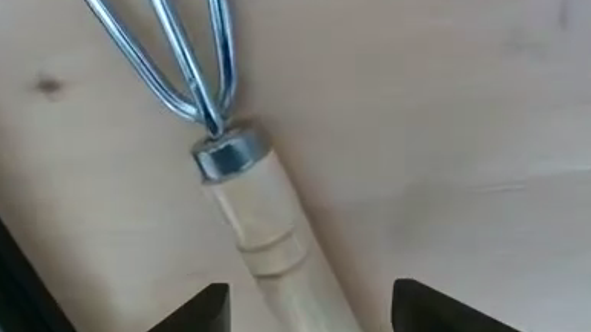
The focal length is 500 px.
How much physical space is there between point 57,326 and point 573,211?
0.459 feet

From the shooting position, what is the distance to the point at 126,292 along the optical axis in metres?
0.138

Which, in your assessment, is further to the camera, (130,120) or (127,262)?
(127,262)

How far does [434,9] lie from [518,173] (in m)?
0.038

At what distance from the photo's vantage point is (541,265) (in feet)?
0.372

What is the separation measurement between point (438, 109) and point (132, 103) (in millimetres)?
64

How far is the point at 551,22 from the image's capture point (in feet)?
0.290

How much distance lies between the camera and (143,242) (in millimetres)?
128

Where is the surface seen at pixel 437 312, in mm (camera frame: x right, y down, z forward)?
(24, 25, 85)

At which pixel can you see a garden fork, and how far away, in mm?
(280,291), 109 mm

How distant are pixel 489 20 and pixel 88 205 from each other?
0.099 meters

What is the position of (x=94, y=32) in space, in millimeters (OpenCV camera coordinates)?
(-41, -27, 100)

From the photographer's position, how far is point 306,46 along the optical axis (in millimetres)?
96

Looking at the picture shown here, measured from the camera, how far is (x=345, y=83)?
0.324 ft

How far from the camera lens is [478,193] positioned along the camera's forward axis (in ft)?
0.350

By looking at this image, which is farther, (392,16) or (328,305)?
(328,305)

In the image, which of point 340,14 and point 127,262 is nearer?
point 340,14

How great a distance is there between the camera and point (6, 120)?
11.4cm
